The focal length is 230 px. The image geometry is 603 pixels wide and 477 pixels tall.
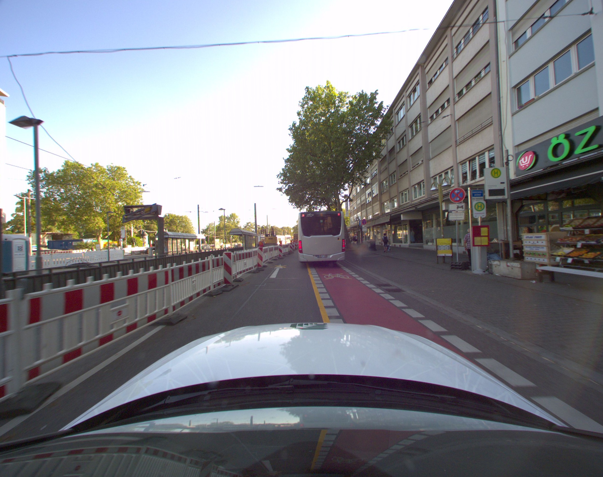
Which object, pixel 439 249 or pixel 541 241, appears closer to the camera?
pixel 541 241

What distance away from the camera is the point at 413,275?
8.82m

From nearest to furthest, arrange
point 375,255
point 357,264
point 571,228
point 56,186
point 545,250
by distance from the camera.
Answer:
point 571,228
point 545,250
point 357,264
point 375,255
point 56,186

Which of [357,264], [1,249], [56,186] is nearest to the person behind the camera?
[1,249]

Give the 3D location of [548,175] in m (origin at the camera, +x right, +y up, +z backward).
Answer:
(8.12, 2.03, -7.53)

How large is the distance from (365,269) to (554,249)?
706 cm

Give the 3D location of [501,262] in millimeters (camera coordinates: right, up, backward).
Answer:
(6592, -850, -7609)

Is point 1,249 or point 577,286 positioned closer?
point 1,249

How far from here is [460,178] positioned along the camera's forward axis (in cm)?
1490

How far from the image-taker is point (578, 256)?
7464 millimetres

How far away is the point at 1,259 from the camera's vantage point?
15.3ft

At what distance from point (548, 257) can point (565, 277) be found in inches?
89.2

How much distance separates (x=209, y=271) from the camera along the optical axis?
21.4ft

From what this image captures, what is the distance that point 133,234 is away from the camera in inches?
2292

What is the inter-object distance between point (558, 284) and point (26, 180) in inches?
2534

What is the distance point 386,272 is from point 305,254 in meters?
4.07

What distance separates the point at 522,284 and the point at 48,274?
12.2 m

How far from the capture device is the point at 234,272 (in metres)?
8.06

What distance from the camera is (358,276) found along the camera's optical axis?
364 inches

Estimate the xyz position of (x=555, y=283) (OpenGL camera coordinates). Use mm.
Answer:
(6827, -1236, -6173)

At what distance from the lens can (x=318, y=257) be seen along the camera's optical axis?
11603 mm

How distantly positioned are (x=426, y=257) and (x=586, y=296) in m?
9.08
